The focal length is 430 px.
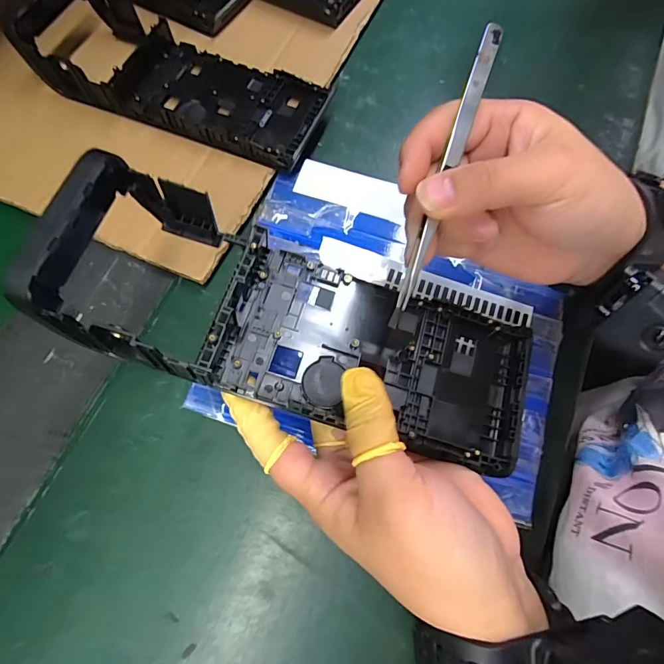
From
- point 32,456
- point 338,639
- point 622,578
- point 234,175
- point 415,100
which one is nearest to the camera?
point 622,578

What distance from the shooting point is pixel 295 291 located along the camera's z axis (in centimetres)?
21.4

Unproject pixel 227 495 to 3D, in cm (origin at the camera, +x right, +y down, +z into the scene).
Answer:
(-5.7, 8.9, 23.7)

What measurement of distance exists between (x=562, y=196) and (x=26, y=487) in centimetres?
30.1

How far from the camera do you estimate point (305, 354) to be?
0.667 feet

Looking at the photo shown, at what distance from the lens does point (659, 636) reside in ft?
0.428

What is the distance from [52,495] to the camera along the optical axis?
238 mm

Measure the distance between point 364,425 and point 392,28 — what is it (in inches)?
14.68

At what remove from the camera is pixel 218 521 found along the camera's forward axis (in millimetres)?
233

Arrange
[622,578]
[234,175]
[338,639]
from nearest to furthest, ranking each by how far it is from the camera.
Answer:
1. [622,578]
2. [338,639]
3. [234,175]

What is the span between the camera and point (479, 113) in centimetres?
19.3

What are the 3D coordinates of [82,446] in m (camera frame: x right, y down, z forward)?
(-0.142, 0.065, 0.245)

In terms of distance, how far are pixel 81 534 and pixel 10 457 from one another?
2.37 inches

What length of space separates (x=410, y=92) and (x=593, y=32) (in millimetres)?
197

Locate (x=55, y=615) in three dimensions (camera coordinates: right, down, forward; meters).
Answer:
(-0.140, 0.143, 0.219)

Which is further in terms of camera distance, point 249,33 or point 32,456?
point 249,33

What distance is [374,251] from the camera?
284 millimetres

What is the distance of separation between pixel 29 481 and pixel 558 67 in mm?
495

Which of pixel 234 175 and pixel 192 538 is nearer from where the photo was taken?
pixel 192 538

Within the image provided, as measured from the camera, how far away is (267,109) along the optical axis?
313mm

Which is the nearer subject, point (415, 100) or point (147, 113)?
point (147, 113)

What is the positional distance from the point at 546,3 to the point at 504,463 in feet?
1.415

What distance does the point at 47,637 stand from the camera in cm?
21.5
